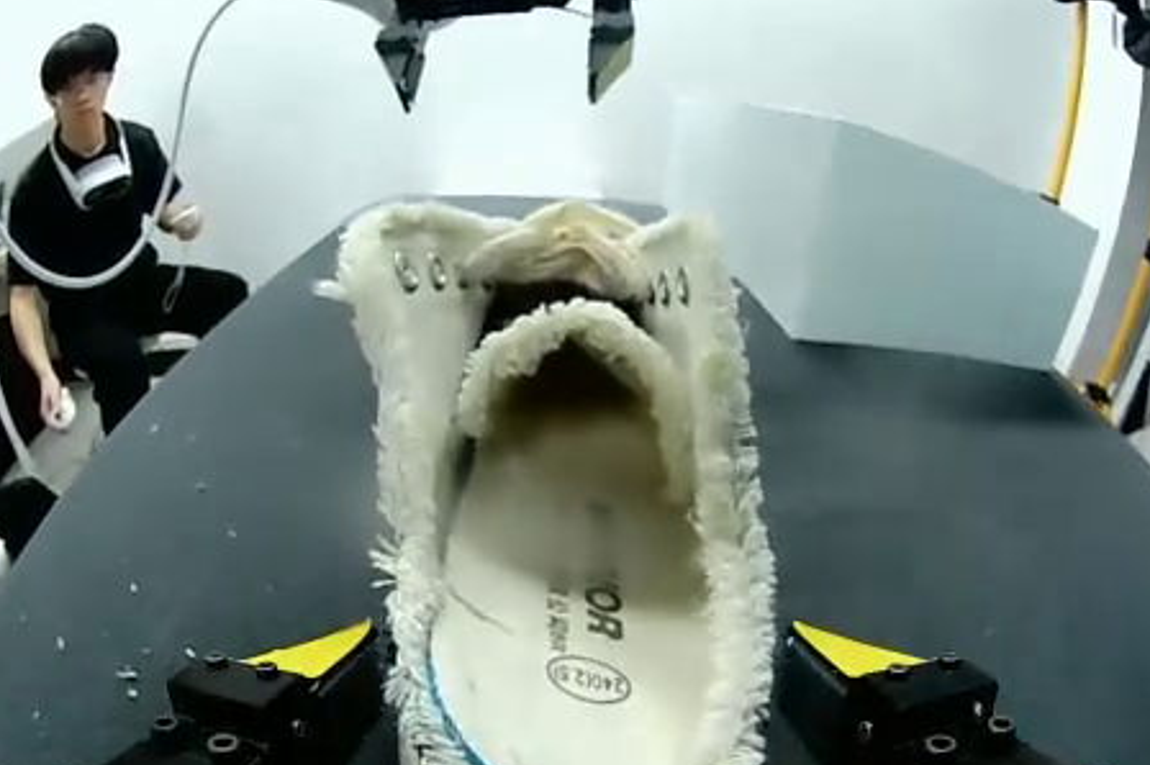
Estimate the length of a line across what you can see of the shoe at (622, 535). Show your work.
Actual size ≈ 7.1 cm
Opposite edges: (387, 572), (757, 514)
Size in pixels = √((757 - 387)² + (572 - 514)²) = 375 px
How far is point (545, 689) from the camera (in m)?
0.091
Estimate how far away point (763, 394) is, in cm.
26.0
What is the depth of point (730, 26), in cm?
104.8
